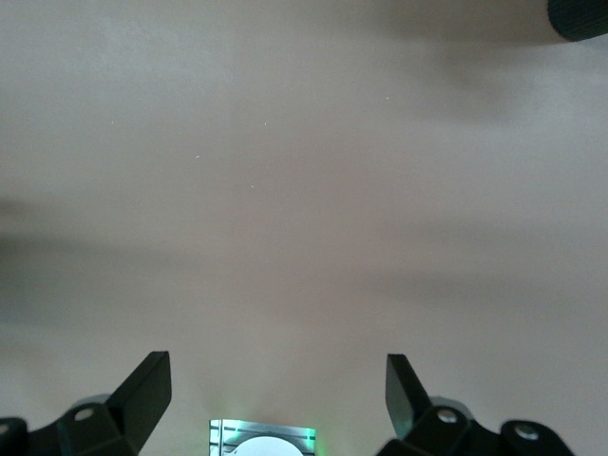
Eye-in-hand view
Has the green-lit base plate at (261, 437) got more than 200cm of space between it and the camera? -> Nope
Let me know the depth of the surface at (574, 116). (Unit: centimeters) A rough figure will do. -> Approximately 50cm.
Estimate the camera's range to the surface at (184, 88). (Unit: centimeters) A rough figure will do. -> Roughly 51cm.
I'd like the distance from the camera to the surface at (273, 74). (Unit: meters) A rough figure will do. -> That's 0.50m.
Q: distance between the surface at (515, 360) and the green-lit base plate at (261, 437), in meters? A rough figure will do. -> My estimate is 0.46m.
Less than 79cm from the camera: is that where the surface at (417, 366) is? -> Yep
